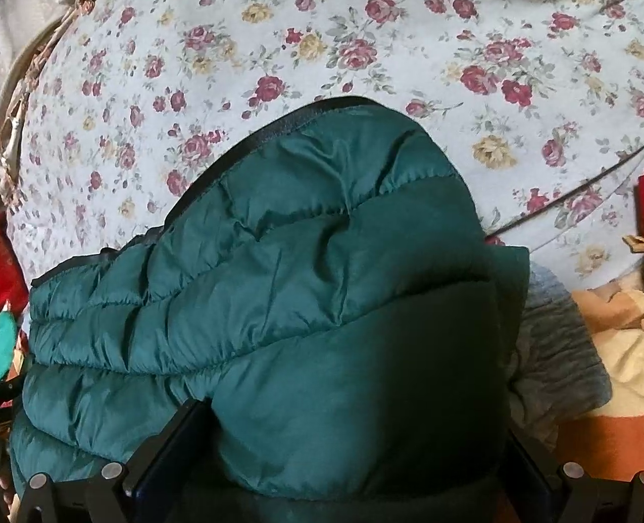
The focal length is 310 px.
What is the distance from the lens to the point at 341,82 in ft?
0.68

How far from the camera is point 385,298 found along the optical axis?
0.257ft

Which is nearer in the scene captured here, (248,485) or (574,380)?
(248,485)

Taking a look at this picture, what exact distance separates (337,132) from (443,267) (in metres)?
0.07

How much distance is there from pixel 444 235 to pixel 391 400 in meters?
0.05

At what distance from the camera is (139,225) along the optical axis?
295 mm

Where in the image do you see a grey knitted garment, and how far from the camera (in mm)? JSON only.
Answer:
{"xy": [558, 355], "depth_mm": 107}

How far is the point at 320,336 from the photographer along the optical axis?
81 millimetres

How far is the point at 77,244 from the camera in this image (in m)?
0.36

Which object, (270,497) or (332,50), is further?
(332,50)

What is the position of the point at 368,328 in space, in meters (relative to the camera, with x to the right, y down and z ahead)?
(0.012, 0.016, 0.075)

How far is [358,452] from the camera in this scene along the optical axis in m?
0.06

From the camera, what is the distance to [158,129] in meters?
0.26

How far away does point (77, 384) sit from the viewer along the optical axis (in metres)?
0.12

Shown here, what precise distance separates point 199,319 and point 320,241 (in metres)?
0.05

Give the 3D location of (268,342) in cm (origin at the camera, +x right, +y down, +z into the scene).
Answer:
(-1.6, 2.4, 9.1)

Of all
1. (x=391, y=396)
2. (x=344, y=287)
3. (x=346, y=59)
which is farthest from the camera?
(x=346, y=59)

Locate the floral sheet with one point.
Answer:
(386,46)

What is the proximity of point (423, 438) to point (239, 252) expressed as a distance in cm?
8.8
